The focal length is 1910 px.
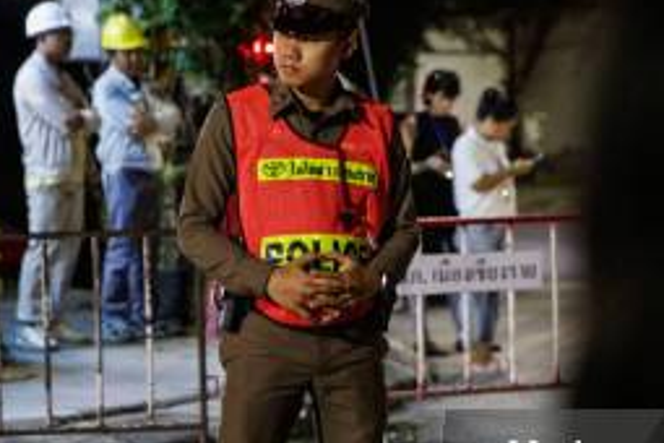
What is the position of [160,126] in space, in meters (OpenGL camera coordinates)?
(-1.11, 0.61, -12.37)

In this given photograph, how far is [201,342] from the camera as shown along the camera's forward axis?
8034mm

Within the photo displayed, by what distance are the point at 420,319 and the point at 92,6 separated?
5.30m

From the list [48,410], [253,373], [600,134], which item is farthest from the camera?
[48,410]

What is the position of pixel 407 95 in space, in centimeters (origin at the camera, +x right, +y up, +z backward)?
(88, 147, -2240)

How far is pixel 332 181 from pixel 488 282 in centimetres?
426

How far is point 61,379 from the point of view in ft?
35.3

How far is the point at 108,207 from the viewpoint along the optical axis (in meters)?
12.3

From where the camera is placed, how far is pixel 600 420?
52.2 inches

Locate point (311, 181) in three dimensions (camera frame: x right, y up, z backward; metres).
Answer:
(-0.06, 0.11, -5.34)

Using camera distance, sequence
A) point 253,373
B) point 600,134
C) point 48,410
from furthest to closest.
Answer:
point 48,410, point 253,373, point 600,134

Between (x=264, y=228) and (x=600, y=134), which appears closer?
(x=600, y=134)

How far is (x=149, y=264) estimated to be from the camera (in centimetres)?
913

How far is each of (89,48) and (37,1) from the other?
1.76 meters

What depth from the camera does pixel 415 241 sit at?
18.1 ft

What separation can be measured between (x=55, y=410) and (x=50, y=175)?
256 centimetres

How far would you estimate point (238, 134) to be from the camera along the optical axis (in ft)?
17.7

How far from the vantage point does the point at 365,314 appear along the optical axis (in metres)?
5.36

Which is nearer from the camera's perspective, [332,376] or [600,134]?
[600,134]

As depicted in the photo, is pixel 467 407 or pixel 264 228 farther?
pixel 467 407

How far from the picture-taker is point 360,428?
5.32 metres

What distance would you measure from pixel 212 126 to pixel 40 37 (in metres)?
6.76

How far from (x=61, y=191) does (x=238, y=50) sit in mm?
1836
